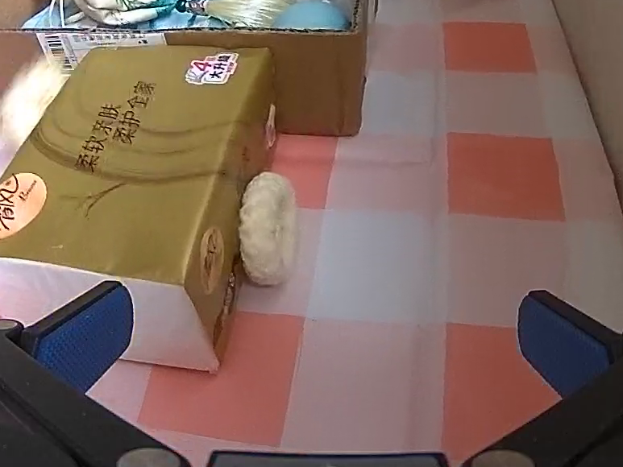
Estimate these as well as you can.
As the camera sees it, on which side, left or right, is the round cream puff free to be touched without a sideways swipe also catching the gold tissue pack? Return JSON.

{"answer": "right"}

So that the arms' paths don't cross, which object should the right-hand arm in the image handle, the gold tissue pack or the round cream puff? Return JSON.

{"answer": "the round cream puff"}

